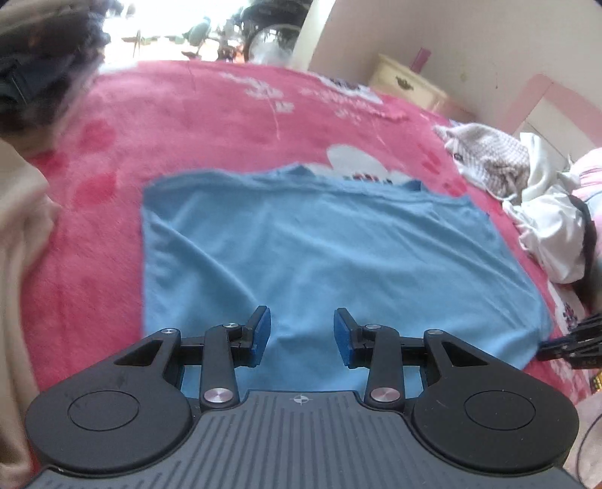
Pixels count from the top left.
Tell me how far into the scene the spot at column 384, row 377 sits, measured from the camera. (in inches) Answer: Depth: 2.7 in.
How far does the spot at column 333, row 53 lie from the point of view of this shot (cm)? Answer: Its depth is about 135.7 cm.
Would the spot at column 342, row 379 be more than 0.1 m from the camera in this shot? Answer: yes
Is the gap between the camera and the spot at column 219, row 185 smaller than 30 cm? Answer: yes
